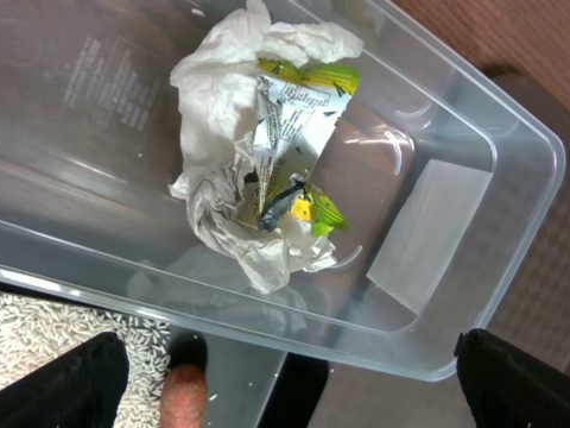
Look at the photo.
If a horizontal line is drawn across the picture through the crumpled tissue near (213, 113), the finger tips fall below it.
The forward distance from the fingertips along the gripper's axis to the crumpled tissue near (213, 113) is 12 cm.
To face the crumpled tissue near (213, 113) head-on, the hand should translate 4 cm to the left and 3 cm up.
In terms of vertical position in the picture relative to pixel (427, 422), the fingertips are further up.
